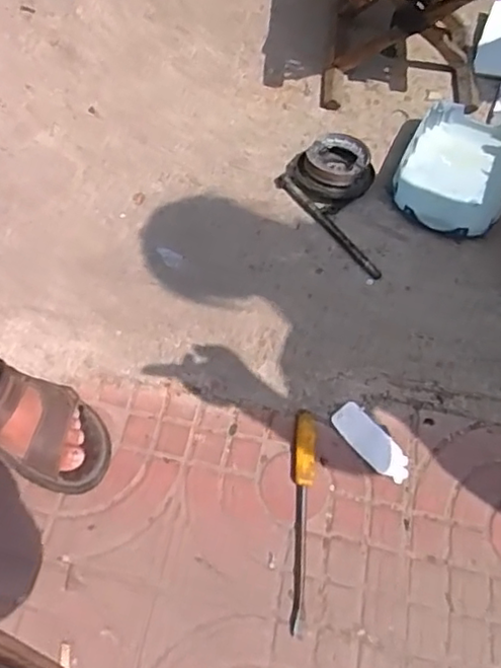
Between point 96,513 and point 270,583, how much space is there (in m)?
0.24

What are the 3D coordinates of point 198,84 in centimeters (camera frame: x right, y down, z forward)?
(-10.2, -48.7, 116.3)

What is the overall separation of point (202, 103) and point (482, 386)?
699 millimetres

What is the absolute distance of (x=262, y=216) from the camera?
1.02m

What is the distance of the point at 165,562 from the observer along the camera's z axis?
2.749 feet

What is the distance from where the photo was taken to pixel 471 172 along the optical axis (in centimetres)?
105.5

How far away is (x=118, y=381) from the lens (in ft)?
3.07

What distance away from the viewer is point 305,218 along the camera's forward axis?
40.14 inches

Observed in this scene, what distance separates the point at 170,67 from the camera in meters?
1.19

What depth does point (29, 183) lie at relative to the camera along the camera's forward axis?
3.407 feet

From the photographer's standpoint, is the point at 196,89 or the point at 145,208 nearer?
the point at 145,208

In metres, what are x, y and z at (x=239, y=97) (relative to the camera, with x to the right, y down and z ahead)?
(-0.022, -0.448, 1.134)

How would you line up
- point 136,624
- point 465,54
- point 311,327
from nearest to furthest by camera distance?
point 136,624, point 311,327, point 465,54

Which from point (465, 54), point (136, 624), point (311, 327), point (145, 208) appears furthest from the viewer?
point (465, 54)

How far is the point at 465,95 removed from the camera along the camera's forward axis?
45.27 inches

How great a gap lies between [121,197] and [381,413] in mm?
541

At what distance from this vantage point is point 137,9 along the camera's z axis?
49.09 inches

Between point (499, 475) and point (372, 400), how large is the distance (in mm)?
189

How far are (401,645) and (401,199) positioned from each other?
0.62 metres

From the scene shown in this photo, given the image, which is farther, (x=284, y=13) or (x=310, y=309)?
(x=284, y=13)

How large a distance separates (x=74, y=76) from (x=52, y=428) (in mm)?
719

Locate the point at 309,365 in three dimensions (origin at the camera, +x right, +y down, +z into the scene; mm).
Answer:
(84, 40, 920)
